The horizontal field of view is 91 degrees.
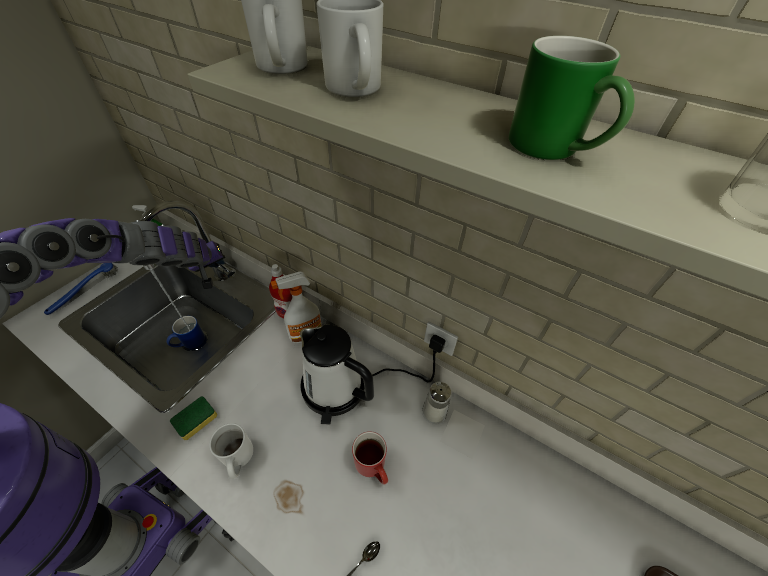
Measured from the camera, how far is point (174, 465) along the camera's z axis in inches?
36.32

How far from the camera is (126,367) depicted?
42.99 inches

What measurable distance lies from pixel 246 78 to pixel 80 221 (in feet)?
1.492

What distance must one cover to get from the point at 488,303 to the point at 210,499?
78.2 cm

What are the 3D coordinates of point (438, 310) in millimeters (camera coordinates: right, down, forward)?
(130, 54, 896)

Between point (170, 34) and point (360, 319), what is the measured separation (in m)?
0.807

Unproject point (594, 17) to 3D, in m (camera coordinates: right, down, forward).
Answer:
(0.231, -0.297, 0.411)

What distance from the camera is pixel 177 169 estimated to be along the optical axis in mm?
1176

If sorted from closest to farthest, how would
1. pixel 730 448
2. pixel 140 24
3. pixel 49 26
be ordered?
1. pixel 730 448
2. pixel 140 24
3. pixel 49 26

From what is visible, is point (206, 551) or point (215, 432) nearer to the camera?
point (215, 432)

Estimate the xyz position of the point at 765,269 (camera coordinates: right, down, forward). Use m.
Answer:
(0.305, -0.015, 0.300)

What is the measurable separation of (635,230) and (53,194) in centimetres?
150.9

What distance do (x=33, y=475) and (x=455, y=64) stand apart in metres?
1.049

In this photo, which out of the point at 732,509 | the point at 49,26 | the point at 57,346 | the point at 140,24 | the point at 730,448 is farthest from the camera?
the point at 57,346

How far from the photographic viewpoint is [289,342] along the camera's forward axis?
3.819 ft

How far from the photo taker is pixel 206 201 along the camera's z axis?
3.950 feet

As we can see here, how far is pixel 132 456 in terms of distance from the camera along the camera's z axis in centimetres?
174.3

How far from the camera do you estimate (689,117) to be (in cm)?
42.0

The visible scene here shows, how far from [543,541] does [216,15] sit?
1274 millimetres

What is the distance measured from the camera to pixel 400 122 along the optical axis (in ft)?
1.488

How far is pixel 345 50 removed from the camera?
1.483ft

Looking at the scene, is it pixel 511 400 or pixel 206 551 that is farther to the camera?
pixel 206 551

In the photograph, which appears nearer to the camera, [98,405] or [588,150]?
[588,150]
